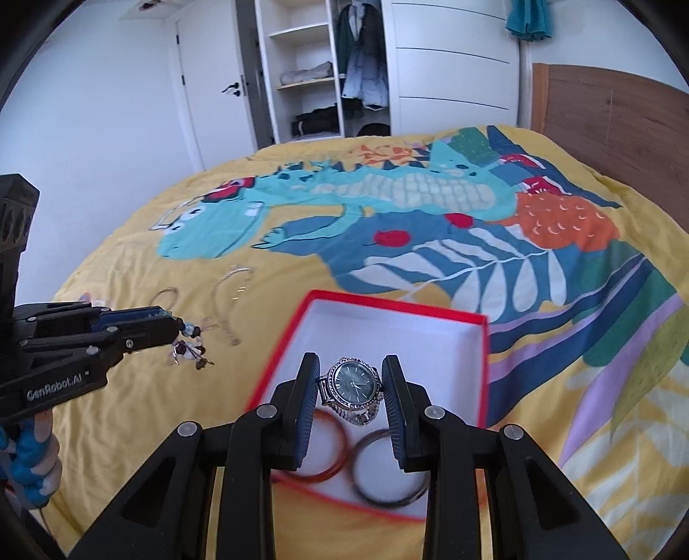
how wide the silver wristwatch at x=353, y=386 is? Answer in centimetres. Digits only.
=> 2.6
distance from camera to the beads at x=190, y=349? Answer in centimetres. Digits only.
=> 15.1
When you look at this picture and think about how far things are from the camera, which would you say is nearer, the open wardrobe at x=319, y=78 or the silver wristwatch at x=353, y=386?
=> silver wristwatch
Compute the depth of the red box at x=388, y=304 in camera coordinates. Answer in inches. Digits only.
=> 11.4
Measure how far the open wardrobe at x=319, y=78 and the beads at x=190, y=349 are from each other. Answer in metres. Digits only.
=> 1.616
